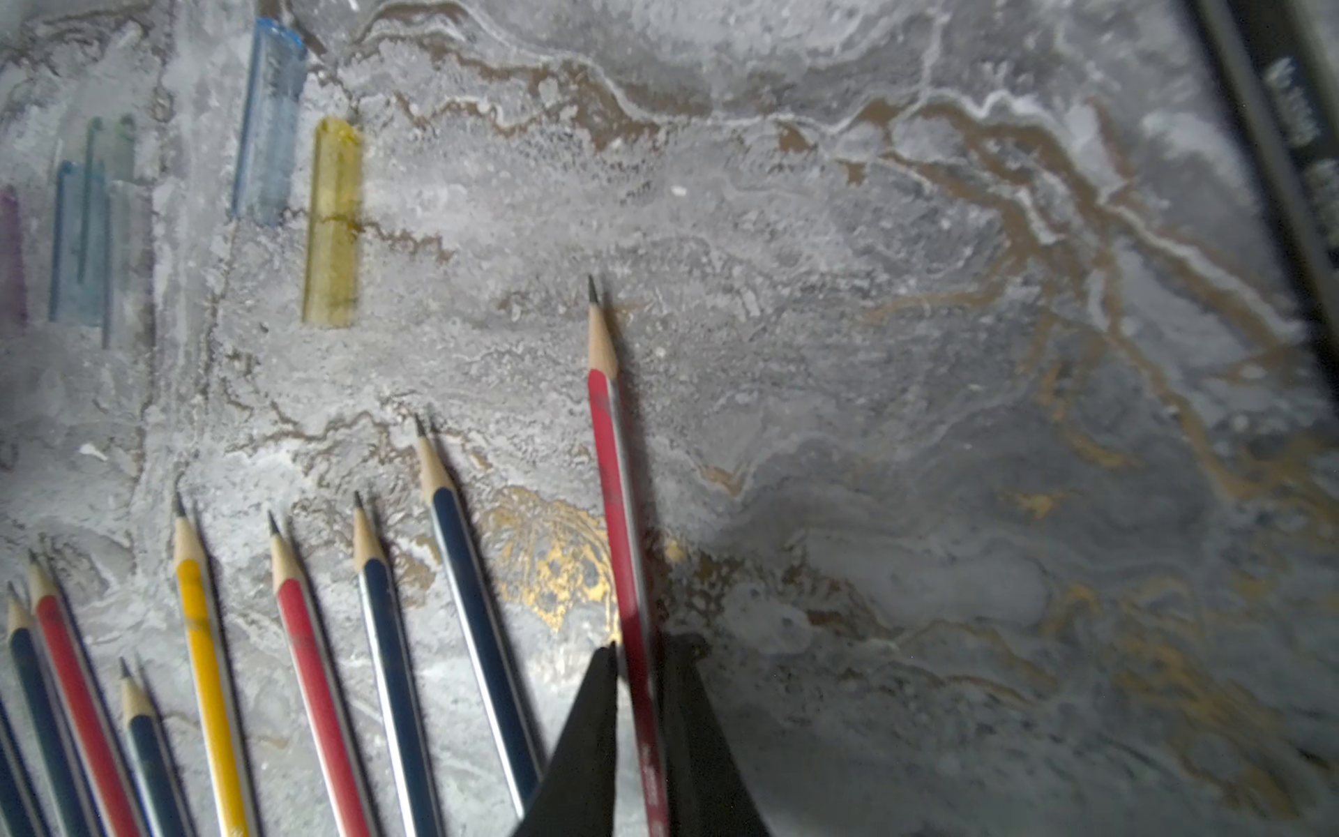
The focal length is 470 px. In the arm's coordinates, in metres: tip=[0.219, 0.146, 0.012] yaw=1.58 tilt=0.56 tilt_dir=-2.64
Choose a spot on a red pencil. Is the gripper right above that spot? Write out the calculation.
Red pencil: pixel (622, 521)
Going straight down, the gripper lands at: (651, 677)
Gap right in the image ≈ -0.007 m
Gap up in the image ≈ 0.029 m
Image right, in the arm's axes = (cos(yaw), sin(yaw)) = (cos(1.58), sin(1.58)) = (-0.009, 1.000)
Image up, in the arm's axes = (-sin(yaw), cos(yaw)) = (-1.000, -0.009)
Move = gap right × image right + gap up × image up = -0.007 × (-0.009, 1.000) + 0.029 × (-1.000, -0.009) = (-0.029, -0.007) m
Target = tip + move = (0.219, 0.146) + (-0.029, -0.007) = (0.190, 0.139) m
Length of the move = √((-0.029)² + (-0.007)²) = 0.030 m
Lined up (within 0.02 m)? 0.030 ≥ 0.02, so no
